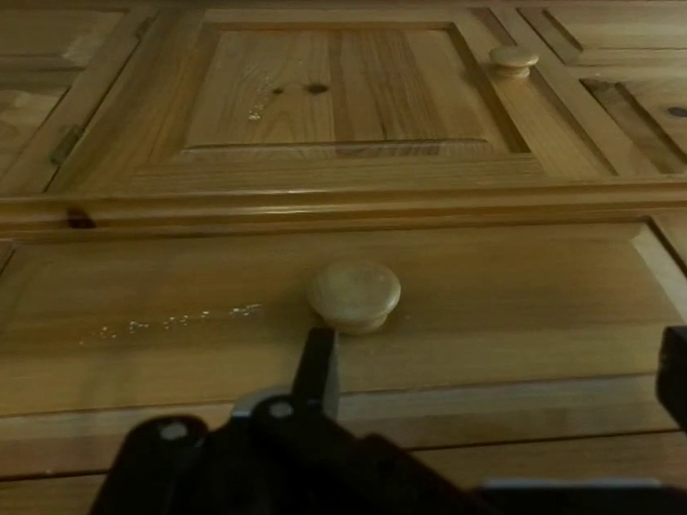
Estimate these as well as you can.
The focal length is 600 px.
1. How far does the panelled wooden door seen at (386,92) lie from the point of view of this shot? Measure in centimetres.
48.5 centimeters.
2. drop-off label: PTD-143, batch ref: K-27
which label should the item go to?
PTD-143
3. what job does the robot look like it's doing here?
Probably opening or closing a drawer
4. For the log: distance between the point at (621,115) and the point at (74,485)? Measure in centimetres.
42.1 centimeters.
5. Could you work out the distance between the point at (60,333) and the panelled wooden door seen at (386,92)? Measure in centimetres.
30.3 centimeters.
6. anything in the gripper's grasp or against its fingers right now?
Maybe touching the round wooden knob, can't confirm a grip
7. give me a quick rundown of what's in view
A varnished pine cabinet fills the view, with panelled doors above a drawer front, and round wooden knobs. Dark gripper parts show along the bottom and at the right edge. There are some small shiny specks on the wood.
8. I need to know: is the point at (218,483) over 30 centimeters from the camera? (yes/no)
No.
